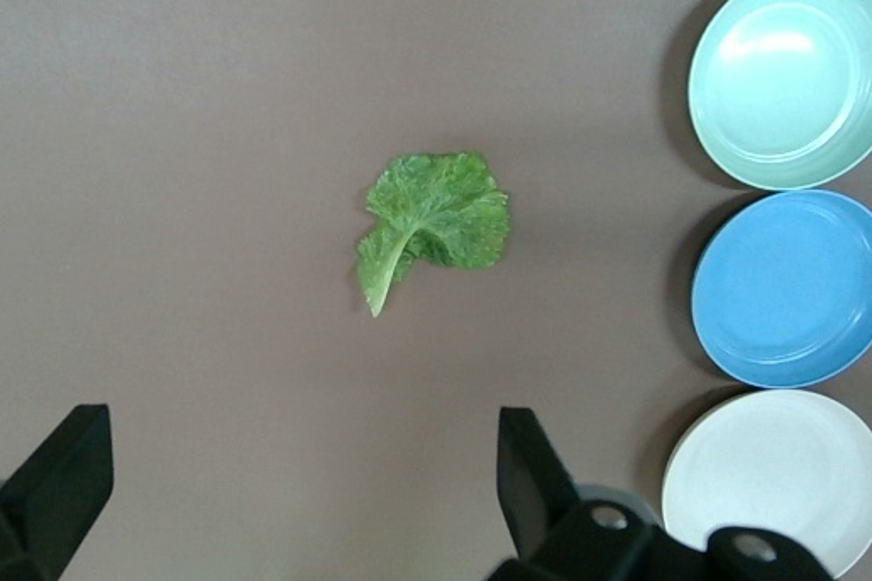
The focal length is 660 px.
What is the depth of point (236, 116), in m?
0.595
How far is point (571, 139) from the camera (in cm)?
61.1
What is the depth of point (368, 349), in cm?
64.1
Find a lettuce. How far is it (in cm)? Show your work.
Pixel: (439, 207)
Edges: (357, 249), (497, 188)
Size in pixels = √((497 - 357)² + (249 - 188)²) = 153 px
True size ≈ 14.1 cm
Distance from the camera = focal length × true size / size in pixels = 660 × 14.1 / 153 = 60.8 cm
